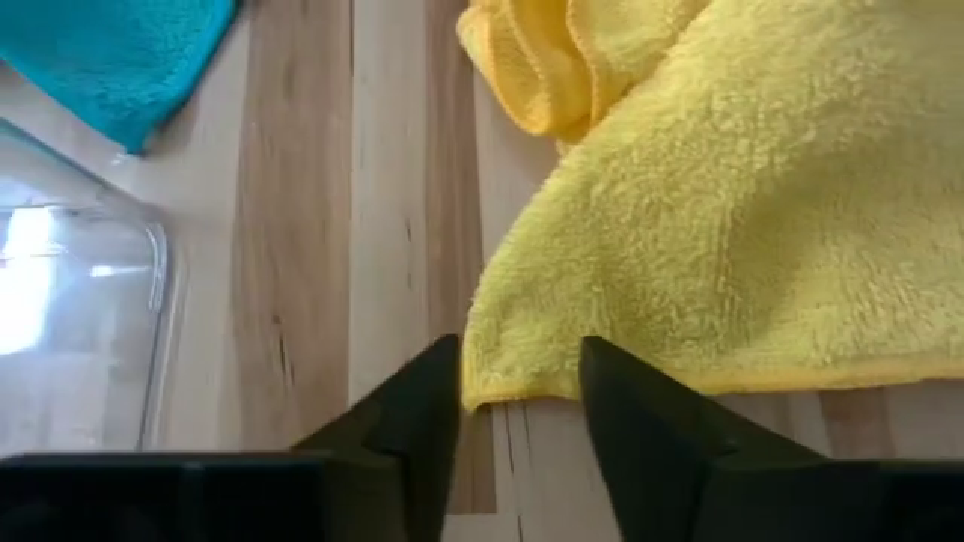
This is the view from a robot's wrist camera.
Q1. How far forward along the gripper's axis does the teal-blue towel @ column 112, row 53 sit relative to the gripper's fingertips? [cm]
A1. 11.7 centimeters.

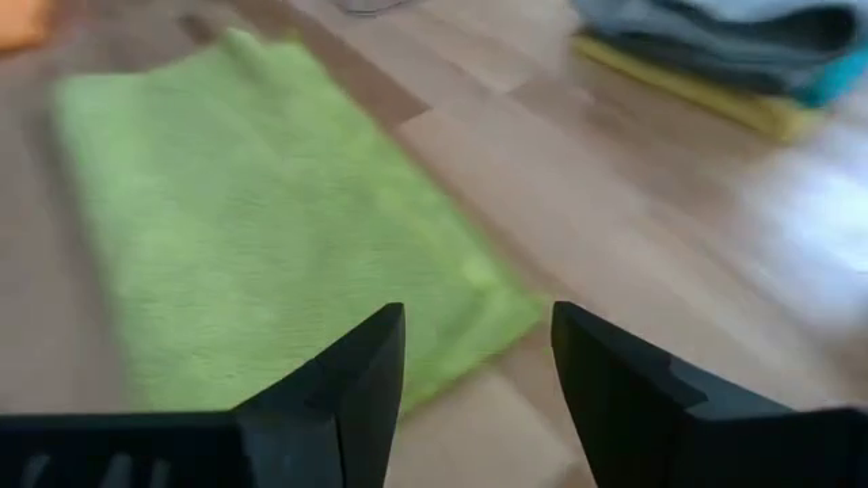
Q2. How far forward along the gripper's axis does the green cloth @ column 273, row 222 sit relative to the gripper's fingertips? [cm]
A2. 12.2 centimeters.

